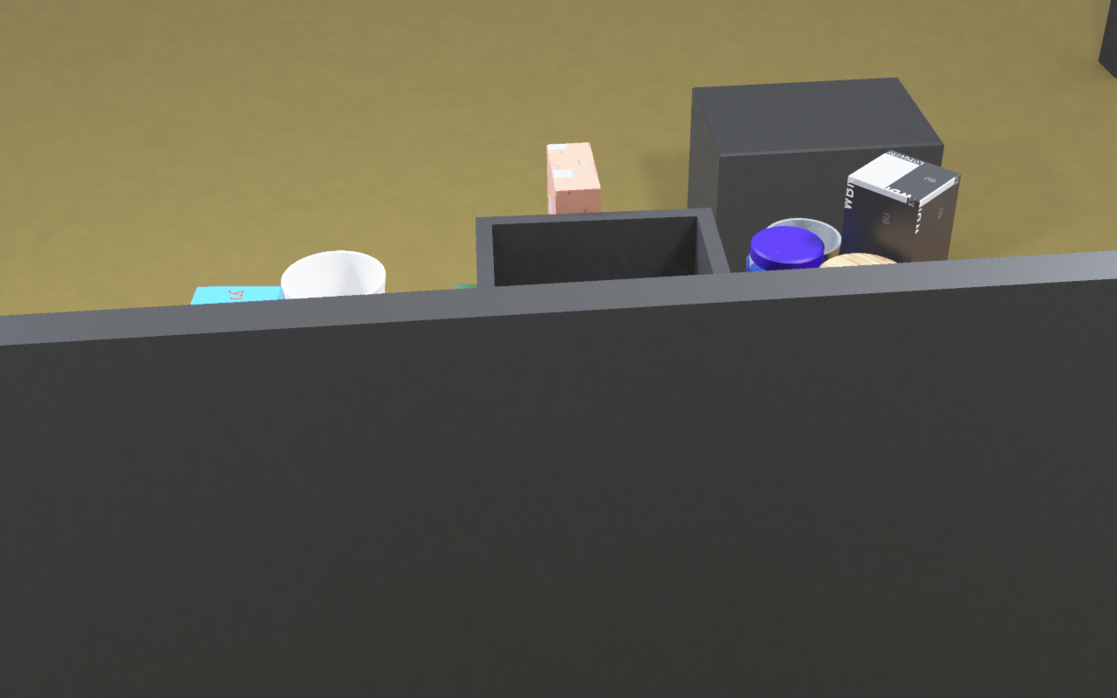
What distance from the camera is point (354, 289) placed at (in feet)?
4.289

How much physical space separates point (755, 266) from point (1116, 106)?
267.8 centimetres

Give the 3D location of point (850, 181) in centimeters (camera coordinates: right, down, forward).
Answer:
(24.7, -14.2, 122.9)

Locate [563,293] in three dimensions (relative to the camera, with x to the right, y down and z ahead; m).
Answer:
(0.002, -0.021, 0.540)

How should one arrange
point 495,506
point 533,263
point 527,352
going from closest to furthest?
1. point 527,352
2. point 495,506
3. point 533,263

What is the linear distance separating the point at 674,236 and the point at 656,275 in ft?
0.134

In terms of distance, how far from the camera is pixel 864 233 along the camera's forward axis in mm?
1243

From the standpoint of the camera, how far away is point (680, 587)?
613 millimetres

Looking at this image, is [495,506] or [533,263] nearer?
[495,506]

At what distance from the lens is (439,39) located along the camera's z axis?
4.015 m

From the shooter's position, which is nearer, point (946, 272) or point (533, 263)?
point (946, 272)

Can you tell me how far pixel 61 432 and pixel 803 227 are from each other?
3.109 ft

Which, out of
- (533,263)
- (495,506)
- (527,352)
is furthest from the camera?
(533,263)

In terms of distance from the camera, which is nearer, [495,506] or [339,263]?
[495,506]

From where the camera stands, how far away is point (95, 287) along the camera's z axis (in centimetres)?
296.1

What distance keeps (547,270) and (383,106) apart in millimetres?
2517

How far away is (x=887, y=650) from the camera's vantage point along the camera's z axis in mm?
646

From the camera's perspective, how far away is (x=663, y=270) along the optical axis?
1250 mm

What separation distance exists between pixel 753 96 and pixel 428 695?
240.5 centimetres

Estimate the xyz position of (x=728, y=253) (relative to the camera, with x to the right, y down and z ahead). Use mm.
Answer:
(329, -185, 2818)

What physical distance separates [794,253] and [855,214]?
62 millimetres

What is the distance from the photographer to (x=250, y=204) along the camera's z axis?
3244mm

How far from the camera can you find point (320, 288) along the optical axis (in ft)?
4.276
